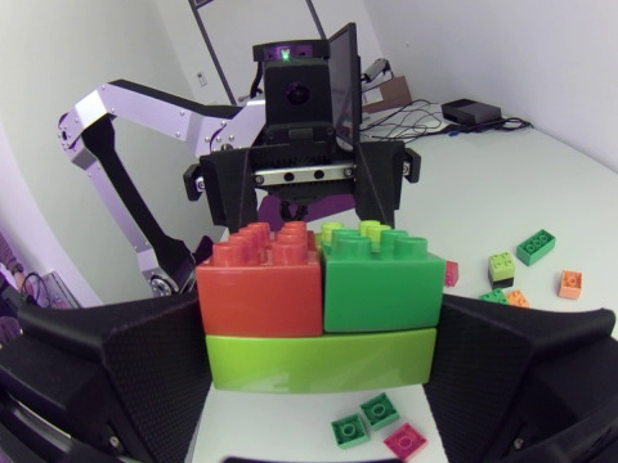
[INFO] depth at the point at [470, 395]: 58 mm
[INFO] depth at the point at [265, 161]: 188 mm
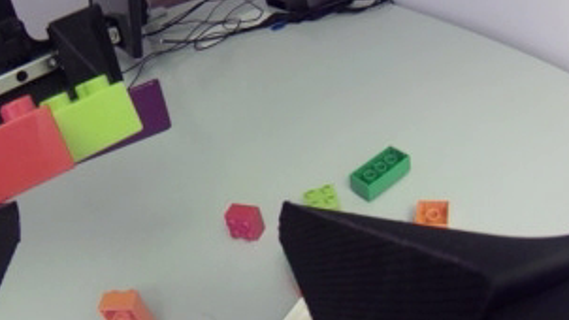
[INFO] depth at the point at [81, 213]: 534 mm
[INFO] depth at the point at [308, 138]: 566 mm
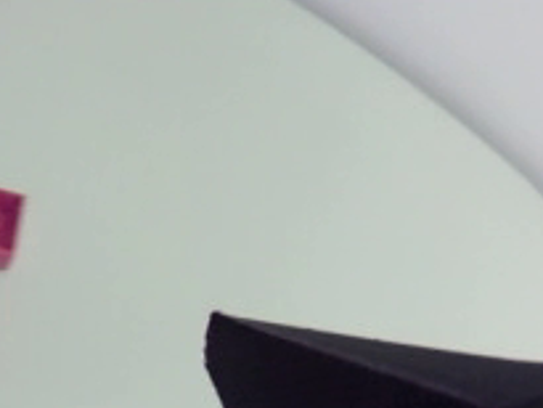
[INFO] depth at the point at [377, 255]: 396 mm
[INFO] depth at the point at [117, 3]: 392 mm
